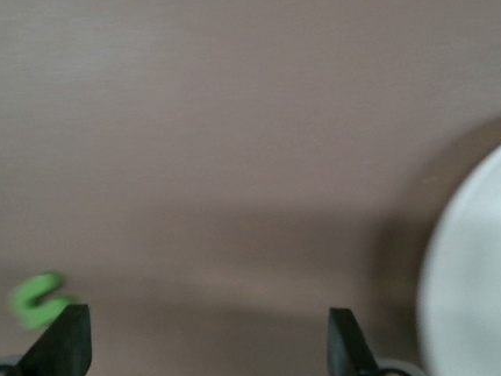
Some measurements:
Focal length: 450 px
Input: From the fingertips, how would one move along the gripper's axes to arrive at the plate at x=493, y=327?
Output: 14.3cm right / 3.7cm down / 6.5cm forward
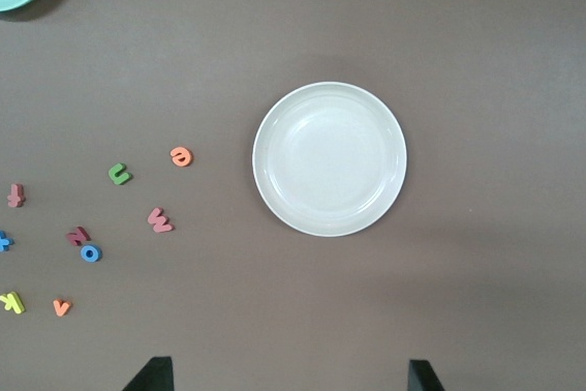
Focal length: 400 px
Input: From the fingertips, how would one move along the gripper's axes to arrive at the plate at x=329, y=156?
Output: 2.5cm right / 10.4cm up / 38.4cm forward
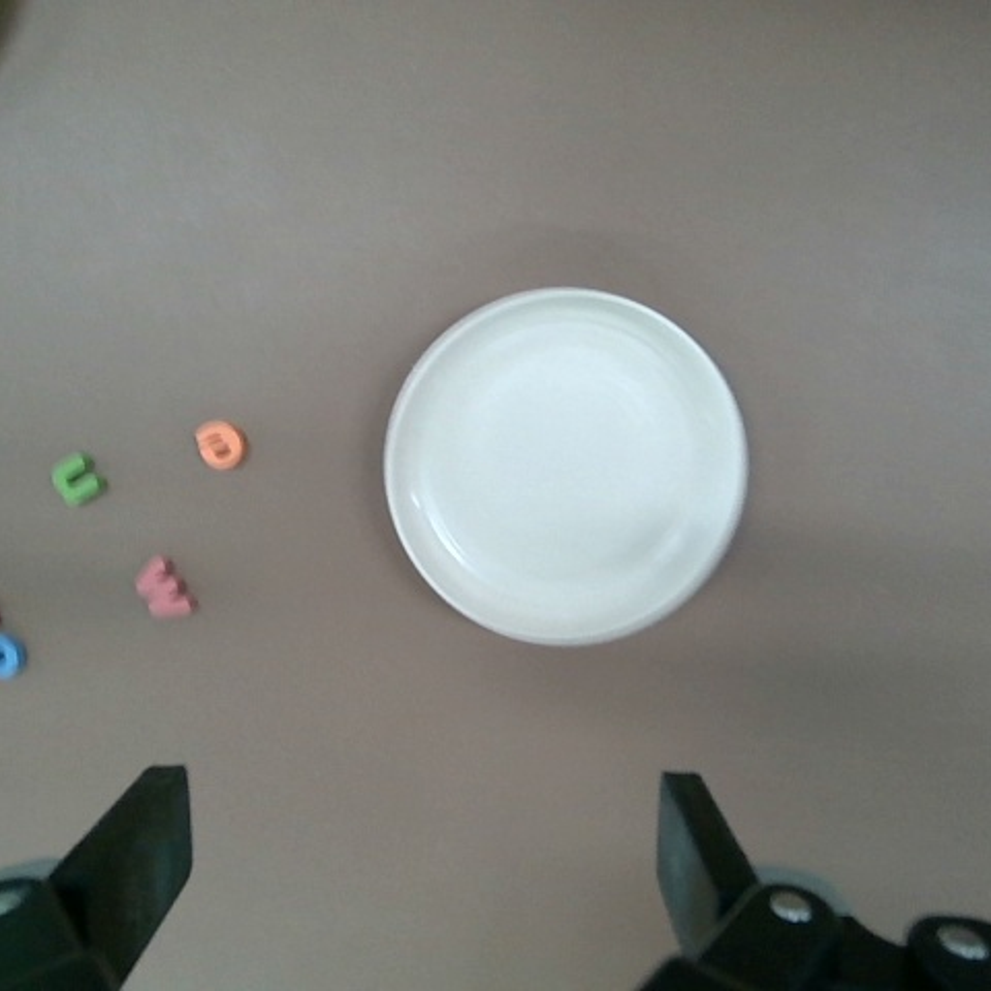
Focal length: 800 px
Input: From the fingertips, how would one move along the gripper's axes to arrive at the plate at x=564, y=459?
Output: 6.0cm right / 4.7cm up / 30.5cm forward
